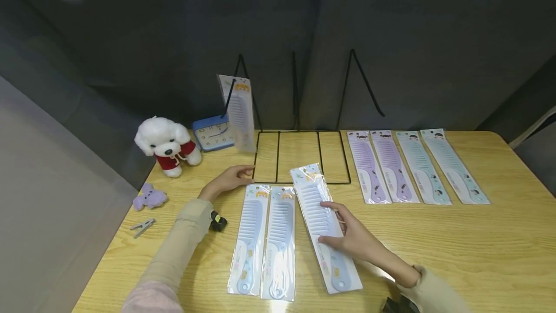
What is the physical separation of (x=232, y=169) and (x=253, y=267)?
9.48 inches

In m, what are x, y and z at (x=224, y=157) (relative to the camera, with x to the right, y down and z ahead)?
(-0.138, 0.006, 0.636)

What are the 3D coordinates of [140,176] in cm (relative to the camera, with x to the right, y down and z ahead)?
(-35.9, 6.3, 58.9)

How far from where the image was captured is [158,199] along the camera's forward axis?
0.530m

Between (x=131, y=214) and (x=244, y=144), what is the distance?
35.0 cm

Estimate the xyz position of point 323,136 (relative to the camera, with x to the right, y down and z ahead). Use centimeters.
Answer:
(16.5, -6.7, 65.9)

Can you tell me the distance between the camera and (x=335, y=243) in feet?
1.201

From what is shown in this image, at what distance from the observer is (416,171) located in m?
0.542

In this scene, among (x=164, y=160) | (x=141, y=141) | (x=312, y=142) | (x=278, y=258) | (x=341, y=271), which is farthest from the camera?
(x=312, y=142)

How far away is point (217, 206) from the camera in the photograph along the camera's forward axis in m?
0.530

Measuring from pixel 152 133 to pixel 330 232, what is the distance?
439 mm

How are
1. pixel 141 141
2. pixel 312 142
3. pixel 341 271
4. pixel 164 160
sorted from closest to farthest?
pixel 341 271
pixel 141 141
pixel 164 160
pixel 312 142

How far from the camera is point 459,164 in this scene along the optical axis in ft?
1.795

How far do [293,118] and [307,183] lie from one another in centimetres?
27.7

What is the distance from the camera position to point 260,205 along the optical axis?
20.37 inches

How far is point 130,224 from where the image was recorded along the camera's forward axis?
1.727 ft

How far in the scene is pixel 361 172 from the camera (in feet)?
1.814

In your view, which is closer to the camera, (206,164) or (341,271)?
(341,271)

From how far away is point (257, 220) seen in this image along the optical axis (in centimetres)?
49.2

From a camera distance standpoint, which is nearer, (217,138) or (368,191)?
(368,191)

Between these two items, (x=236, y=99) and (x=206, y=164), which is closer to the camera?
(x=236, y=99)

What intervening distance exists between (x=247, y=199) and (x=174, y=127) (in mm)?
263

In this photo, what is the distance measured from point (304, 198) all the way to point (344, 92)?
0.310 metres
